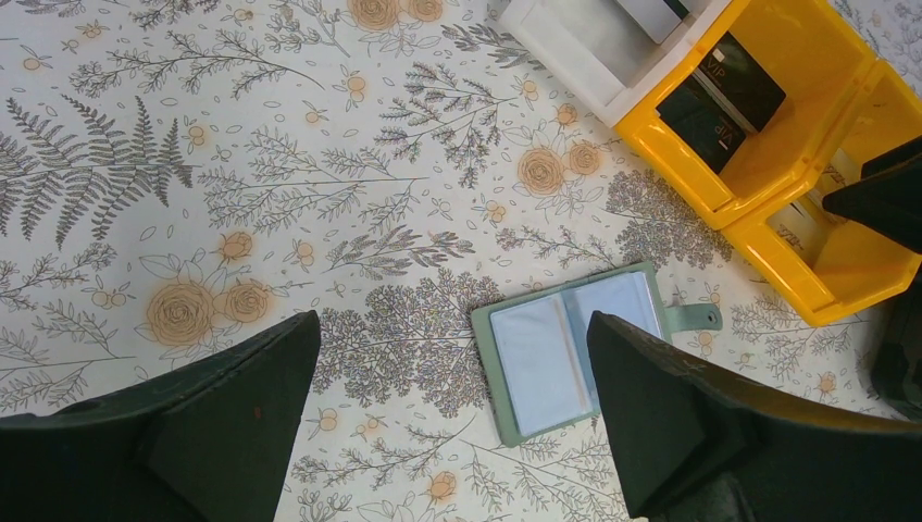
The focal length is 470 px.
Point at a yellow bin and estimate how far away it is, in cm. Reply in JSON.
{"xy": [795, 35], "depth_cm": 39.6}
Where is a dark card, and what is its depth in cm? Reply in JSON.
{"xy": [693, 114], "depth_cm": 40.8}
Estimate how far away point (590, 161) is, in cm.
38.6
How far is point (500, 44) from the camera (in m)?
0.380
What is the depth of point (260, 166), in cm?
32.6
